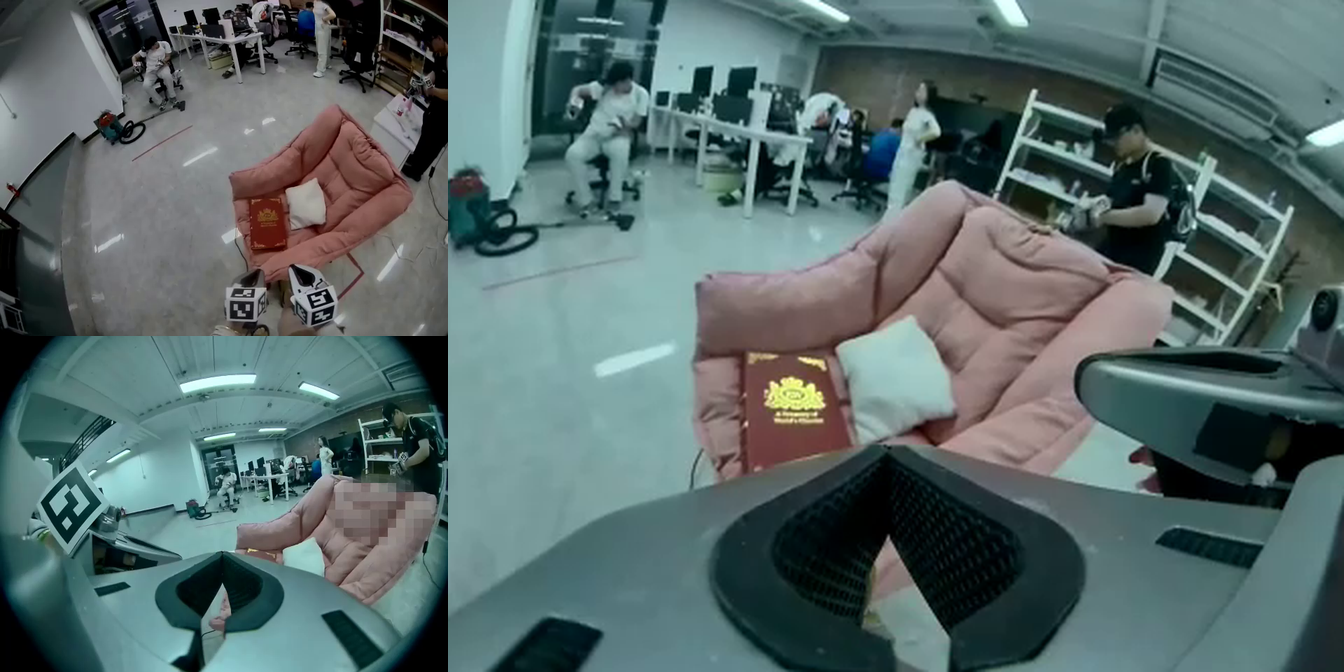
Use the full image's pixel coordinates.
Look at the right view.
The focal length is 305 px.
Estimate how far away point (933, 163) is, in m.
3.773
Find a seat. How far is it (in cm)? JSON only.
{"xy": [1014, 287], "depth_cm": 61.5}
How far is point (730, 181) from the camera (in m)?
2.786
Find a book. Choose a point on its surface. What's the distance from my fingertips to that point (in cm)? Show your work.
Where the fingertips would meet: pixel (897, 436), depth ~ 11.0 cm
Book: pixel (789, 405), depth ~ 48.8 cm
Ahead = object depth - fingertip depth = 48.8 - 11.0 = 37.8 cm
Right of the fingertips ~ -15.5 cm
Down from the fingertips ~ 13.0 cm
Straight-line distance = sqrt(ahead**2 + right**2 + down**2) = sqrt(37.8**2 + (-15.5)**2 + 13.0**2) = 42.9 cm
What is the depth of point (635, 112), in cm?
181.0
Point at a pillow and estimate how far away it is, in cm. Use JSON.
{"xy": [892, 376], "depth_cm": 57.1}
